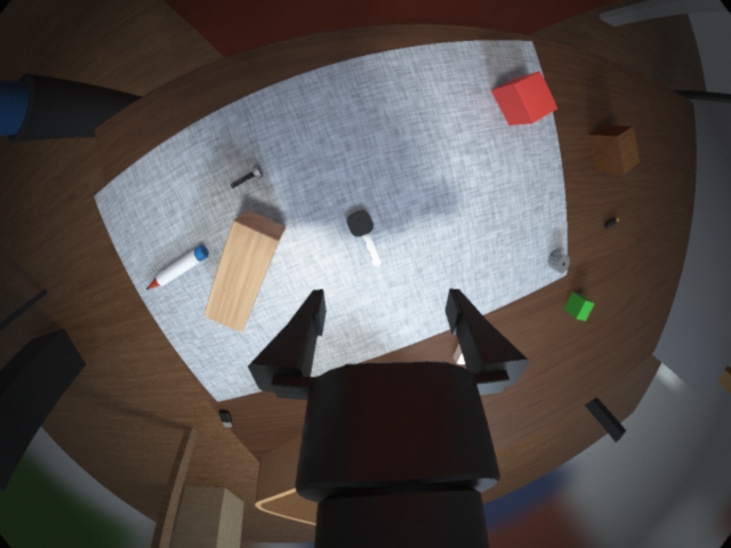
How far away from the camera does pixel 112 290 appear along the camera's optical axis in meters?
1.005

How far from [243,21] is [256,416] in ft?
2.747

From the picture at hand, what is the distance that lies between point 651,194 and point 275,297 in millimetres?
598

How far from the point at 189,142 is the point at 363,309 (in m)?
0.233

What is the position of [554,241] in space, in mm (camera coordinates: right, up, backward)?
(228, 39, -282)

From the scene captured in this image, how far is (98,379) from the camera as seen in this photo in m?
1.195

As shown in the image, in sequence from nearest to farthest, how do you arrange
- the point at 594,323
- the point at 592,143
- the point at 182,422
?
the point at 592,143, the point at 594,323, the point at 182,422

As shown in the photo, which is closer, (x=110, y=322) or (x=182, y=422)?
(x=110, y=322)

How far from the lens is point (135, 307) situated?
106.1 centimetres

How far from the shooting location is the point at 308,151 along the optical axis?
213 mm

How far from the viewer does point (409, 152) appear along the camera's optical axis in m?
0.225

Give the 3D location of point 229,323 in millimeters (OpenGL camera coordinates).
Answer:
(-116, -42, -216)

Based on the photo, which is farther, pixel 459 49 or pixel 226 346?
pixel 226 346

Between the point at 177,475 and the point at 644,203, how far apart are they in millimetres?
2171

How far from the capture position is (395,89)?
20.1 cm

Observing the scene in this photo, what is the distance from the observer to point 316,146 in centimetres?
21.3

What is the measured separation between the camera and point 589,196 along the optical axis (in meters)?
0.266
